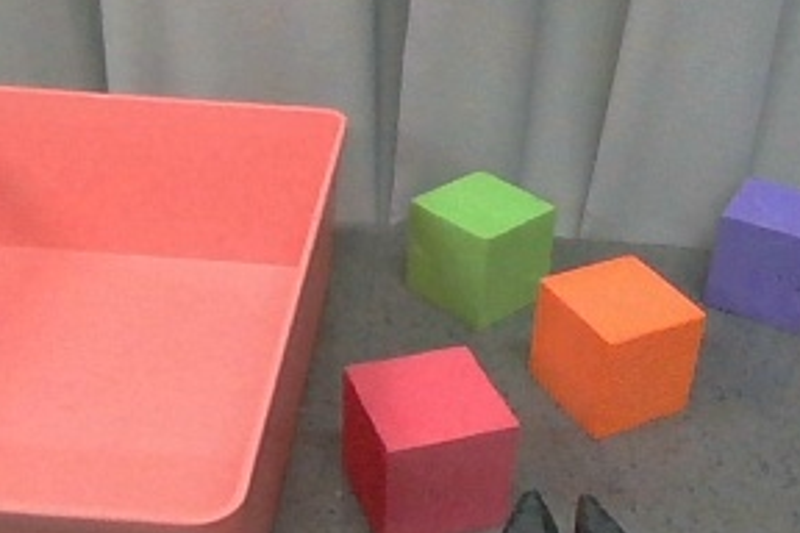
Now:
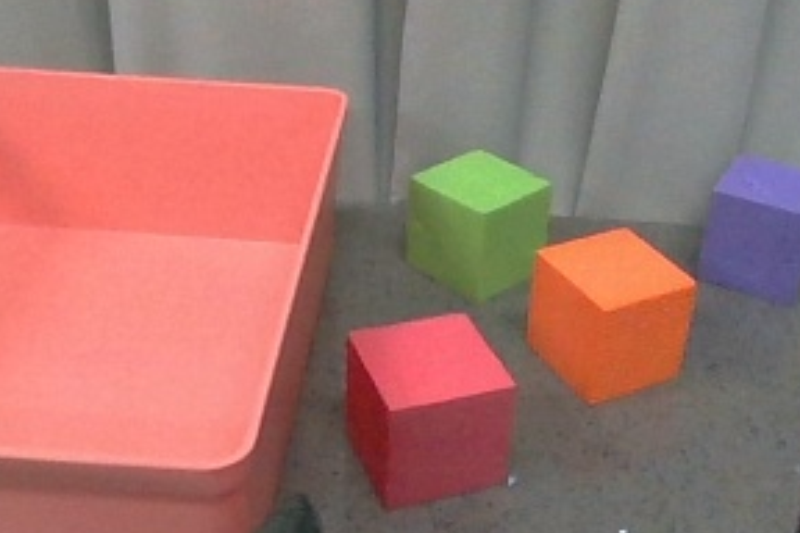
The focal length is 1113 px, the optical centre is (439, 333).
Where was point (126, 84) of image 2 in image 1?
[119, 103]
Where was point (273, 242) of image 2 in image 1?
[270, 268]
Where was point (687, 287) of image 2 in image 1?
[695, 318]
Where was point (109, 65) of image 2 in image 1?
[102, 81]
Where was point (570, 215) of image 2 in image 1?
[575, 236]
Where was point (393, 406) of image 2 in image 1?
[391, 447]
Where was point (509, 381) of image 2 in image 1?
[512, 420]
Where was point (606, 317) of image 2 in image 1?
[612, 350]
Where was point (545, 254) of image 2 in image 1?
[549, 282]
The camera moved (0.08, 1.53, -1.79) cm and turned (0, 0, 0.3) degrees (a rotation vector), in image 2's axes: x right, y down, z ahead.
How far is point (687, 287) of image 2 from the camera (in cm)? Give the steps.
Same point in image 1: (695, 318)
Lens distortion: small
Without the rotation = (695, 318) rotated by (0, 0, -0.3) degrees = (695, 317)
Disparity in y = 317 - 287 = 30 px
Pixels from centre = 317 - 333 = -16 px
Depth = (focal length · move down - pixels from centre · move ahead) / disparity = (1113 · 1.53 - (-16) · (-1.79)) / 30 = (1702.89 - 28.64) / 30 = 1674.25 / 30 = 55.8 cm
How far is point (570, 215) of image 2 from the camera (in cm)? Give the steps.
Same point in image 1: (575, 236)
Lens distortion: small
Without the rotation = (575, 236) rotated by (0, 0, -0.3) degrees = (574, 235)
Disparity in y = 235 - 215 = 20 px
Pixels from centre = 235 - 333 = -98 px
Depth = (focal length · move down - pixels from centre · move ahead) / disparity = (1113 · 1.53 - (-98) · (-1.79)) / 20 = (1702.89 - 175.42) / 20 = 1527.47 / 20 = 76.4 cm
